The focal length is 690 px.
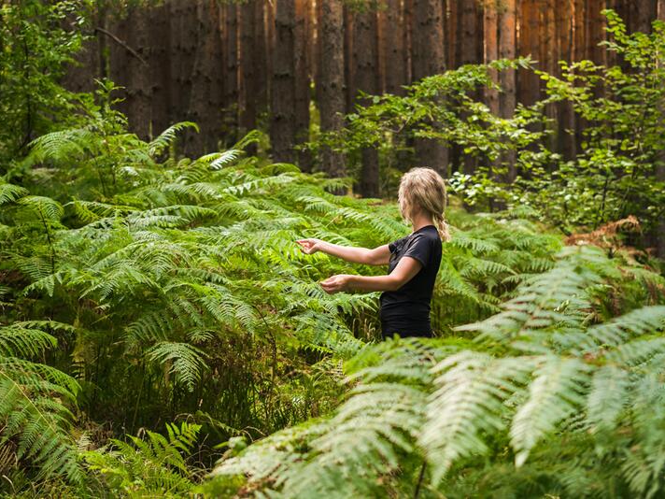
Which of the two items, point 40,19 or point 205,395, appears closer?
point 205,395

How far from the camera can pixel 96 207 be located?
5.90 meters

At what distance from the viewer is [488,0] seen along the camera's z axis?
50.7 feet

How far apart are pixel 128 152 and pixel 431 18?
32.4 ft

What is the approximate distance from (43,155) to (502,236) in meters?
4.90

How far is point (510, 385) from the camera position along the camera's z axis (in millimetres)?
1830

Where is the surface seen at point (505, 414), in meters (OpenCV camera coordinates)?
(0.57, 0.55, 2.28)

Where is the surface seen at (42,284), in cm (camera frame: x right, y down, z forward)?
(-175, 21, 410)

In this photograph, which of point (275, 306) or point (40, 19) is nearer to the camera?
point (275, 306)

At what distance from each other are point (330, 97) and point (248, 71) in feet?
42.2

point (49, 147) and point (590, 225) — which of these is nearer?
point (49, 147)

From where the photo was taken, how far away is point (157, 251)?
4406mm

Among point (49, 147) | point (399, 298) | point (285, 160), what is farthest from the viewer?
point (285, 160)

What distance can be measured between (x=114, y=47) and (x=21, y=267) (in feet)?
70.9

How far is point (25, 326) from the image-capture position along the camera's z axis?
4.28 m

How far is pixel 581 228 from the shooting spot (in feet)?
31.6

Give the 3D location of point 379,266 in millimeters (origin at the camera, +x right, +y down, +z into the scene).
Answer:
(432, 159, 6308)

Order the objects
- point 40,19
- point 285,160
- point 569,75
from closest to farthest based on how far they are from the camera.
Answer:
point 40,19
point 569,75
point 285,160

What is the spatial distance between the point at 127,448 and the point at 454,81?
7.42 metres

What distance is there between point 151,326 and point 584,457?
2658 mm

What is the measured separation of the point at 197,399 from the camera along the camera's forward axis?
13.7 ft

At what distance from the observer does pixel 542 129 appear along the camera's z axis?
2676 cm

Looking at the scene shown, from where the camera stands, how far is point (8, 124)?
22.9ft
